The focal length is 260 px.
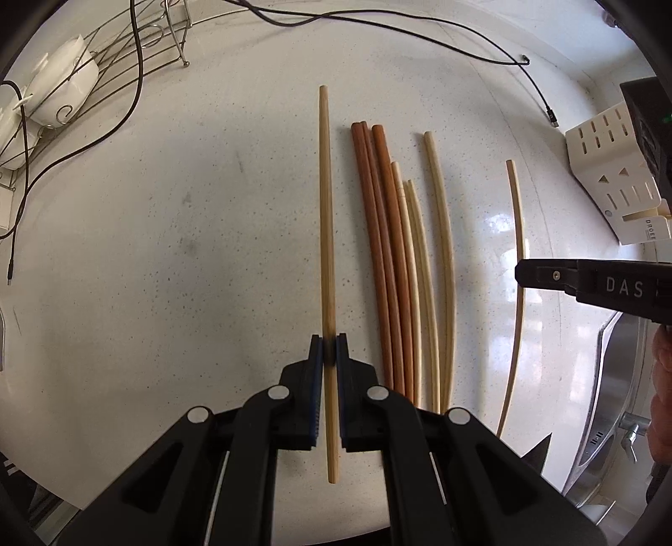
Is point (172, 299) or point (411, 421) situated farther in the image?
point (172, 299)

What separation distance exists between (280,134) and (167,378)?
0.181 meters

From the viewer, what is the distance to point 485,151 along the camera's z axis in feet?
0.562

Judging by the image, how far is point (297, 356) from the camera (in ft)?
0.492

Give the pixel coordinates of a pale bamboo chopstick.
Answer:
(326, 210)

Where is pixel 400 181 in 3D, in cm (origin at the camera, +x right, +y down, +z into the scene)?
(4.4, -6.5, 15.5)

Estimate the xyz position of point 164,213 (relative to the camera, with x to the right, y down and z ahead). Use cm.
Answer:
(-11.2, -4.5, 14.1)

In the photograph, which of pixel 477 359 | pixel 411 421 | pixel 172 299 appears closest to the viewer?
pixel 411 421

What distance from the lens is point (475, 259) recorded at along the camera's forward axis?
16.6 cm

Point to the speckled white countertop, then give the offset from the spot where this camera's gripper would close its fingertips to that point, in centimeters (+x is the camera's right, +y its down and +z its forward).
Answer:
(177,235), offset (-10.0, -6.4, 1.2)

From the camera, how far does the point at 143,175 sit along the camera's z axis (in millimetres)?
139

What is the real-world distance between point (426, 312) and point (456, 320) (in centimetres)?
2.6

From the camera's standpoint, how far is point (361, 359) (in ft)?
0.507

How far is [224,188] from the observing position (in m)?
0.147

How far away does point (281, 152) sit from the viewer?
5.96 inches

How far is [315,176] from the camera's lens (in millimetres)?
153

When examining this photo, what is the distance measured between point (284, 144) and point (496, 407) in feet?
0.855

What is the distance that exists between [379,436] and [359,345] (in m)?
0.090

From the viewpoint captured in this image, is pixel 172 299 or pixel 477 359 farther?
pixel 477 359
